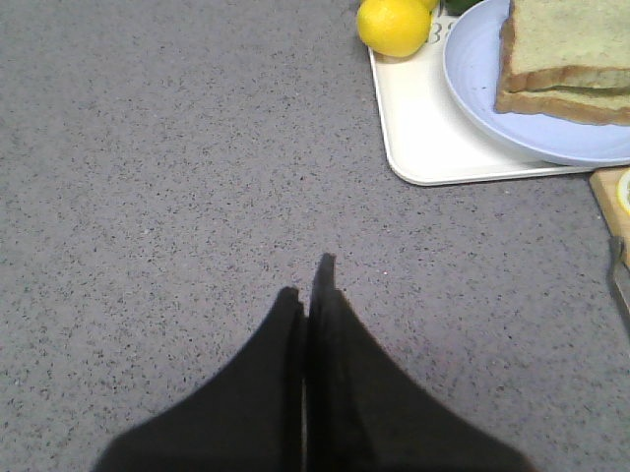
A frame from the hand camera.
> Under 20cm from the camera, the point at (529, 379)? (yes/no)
No
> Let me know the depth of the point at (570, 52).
40.7cm
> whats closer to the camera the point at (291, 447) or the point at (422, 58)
The point at (291, 447)
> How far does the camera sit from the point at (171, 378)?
34.7cm
